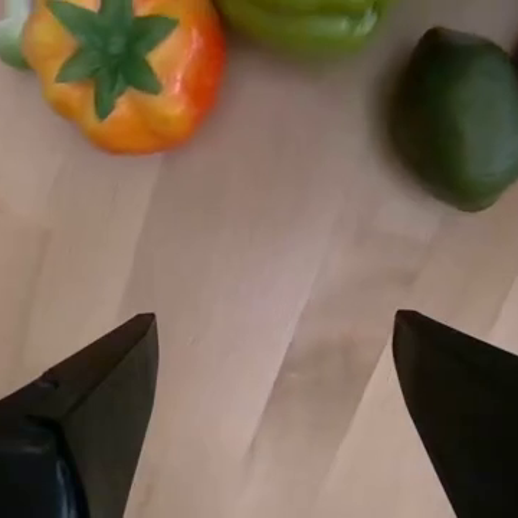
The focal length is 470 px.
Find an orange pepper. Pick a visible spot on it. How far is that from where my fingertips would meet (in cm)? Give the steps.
Where the fingertips would meet: pixel (270, 340), depth ≈ 10.9 cm
Orange pepper: pixel (125, 56), depth ≈ 17.0 cm
Forward = object depth - fingertip depth = 17.0 - 10.9 = 6.1 cm
Right of the fingertips ≈ -4.6 cm
Down from the fingertips ≈ -9.2 cm
Distance = √(forward² + right² + down²) = √(6.1² + (-4.6)² + (-9.2)²) = 12.0 cm
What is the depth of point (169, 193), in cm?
24.2
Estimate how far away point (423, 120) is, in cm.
18.8
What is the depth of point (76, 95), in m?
0.179
